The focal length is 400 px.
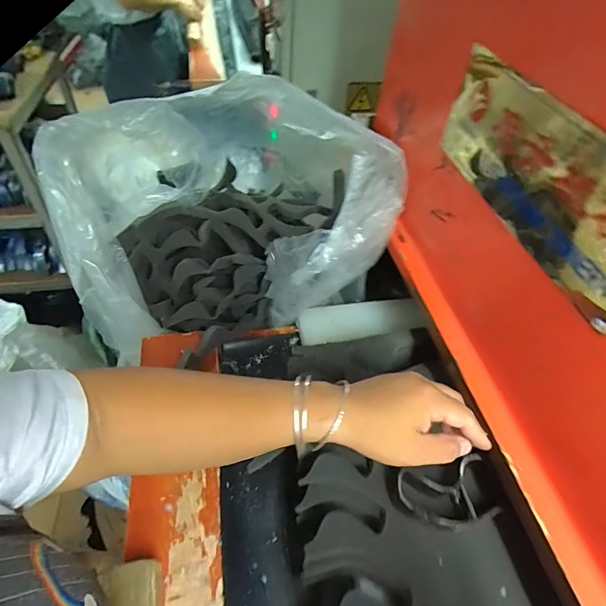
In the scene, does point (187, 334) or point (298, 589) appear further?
point (187, 334)

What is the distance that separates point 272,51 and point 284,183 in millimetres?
396

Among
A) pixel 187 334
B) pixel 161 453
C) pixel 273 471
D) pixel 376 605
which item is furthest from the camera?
pixel 187 334

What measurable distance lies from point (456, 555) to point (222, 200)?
580 mm

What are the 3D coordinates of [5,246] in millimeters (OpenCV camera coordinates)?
(-940, -180, 1248)

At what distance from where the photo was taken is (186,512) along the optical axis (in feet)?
1.470

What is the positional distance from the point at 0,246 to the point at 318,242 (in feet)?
3.990

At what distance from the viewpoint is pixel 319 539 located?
0.376 metres

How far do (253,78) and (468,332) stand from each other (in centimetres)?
46.0

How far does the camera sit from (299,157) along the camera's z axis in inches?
27.50

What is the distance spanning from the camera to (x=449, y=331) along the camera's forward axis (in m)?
0.427

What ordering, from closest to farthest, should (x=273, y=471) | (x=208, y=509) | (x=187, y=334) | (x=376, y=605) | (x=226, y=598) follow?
(x=376, y=605) → (x=226, y=598) → (x=208, y=509) → (x=273, y=471) → (x=187, y=334)

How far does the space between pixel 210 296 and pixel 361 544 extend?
397 mm

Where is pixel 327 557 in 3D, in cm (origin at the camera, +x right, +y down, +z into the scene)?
(2.3, 24.2, 37.7)

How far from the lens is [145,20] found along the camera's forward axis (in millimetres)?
1083

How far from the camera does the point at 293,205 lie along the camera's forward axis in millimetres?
666

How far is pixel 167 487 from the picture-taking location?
1.506ft

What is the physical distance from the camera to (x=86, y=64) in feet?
6.743

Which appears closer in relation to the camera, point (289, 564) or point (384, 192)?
point (289, 564)

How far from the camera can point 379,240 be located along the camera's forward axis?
55.8 cm

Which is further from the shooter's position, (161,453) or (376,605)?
(376,605)

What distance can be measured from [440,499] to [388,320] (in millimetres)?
278

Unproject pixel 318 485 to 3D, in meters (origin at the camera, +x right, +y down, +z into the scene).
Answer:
(0.016, 0.190, 0.412)
